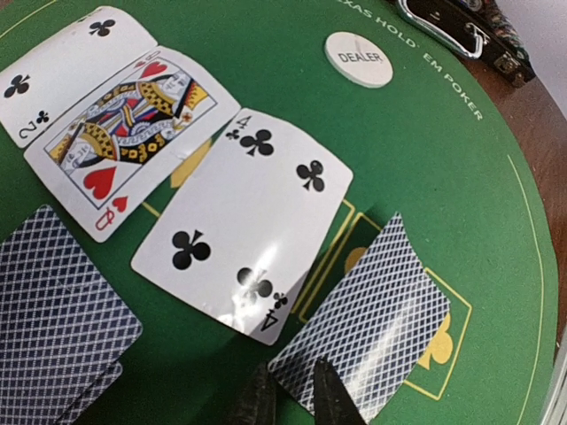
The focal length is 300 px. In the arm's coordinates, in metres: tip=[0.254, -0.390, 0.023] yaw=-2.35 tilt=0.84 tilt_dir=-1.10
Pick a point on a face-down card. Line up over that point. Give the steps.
Face-down card: at (376, 313)
Where the gripper would land: (289, 371)
Gap right in the image ≈ 0.037 m
Gap up in the image ≈ 0.021 m
Image right, in the arm's axes = (cos(yaw), sin(yaw)) = (cos(-2.35), sin(-2.35)) = (-0.703, -0.711)
Image up, in the arm's axes = (-sin(yaw), cos(yaw)) = (0.711, -0.703)
Move = gap right × image right + gap up × image up = 0.037 × (-0.703, -0.711) + 0.021 × (0.711, -0.703) = (-0.011, -0.041) m
New position = tip + move = (0.254, -0.390) + (-0.011, -0.041) = (0.243, -0.431) m
Distance to move = √((-0.011)² + (-0.041)²) = 0.042 m
Lined up already (within 0.02 m)? 0.042 ≥ 0.02, so no
